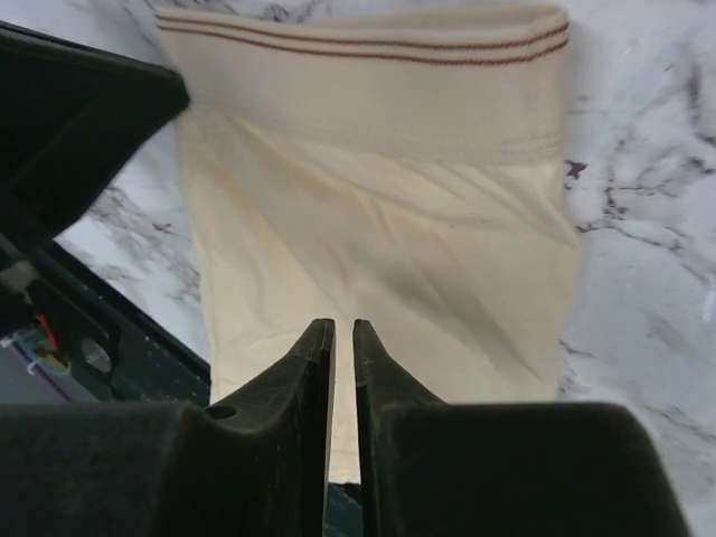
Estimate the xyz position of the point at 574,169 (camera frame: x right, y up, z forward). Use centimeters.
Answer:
(6.4, 3.1, 13.2)

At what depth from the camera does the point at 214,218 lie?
203mm

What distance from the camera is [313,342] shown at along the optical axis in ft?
0.38

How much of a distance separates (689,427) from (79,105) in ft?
0.78

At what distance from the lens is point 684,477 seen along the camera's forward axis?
0.16m

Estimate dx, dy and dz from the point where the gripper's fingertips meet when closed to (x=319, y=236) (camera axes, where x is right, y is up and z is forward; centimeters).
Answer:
(-1.2, 3.4, 3.2)

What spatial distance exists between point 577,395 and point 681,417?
33 millimetres

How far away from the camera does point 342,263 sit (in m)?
0.18

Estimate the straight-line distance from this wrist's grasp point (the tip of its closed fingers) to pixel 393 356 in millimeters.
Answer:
55

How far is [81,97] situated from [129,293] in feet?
0.54

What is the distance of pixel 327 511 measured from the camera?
29.2 cm

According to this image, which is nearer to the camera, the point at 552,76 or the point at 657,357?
the point at 552,76

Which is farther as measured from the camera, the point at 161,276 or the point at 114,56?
the point at 161,276

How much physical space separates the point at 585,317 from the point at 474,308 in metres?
0.04

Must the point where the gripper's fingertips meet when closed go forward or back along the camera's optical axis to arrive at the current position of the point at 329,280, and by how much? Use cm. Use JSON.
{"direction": "forward", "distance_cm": 4.3}

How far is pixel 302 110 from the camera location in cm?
15.3

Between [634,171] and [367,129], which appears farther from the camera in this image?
[367,129]

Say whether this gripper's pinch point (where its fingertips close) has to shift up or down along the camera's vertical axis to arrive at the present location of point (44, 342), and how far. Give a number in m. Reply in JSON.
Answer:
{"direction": "down", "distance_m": 0.042}

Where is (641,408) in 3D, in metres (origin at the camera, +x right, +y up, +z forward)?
(0.101, -0.050, 0.156)

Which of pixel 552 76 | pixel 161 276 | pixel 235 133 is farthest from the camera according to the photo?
pixel 161 276

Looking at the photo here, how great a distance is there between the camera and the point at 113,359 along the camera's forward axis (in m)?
0.32

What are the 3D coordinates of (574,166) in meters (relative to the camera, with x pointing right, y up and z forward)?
(0.064, 0.032, 0.131)

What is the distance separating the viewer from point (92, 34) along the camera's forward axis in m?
0.20

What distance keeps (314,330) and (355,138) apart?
0.222 feet

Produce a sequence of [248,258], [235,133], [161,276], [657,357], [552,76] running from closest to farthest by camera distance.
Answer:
[552,76] < [657,357] < [235,133] < [248,258] < [161,276]

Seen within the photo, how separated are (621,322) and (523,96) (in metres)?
0.08

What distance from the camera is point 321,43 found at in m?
0.14
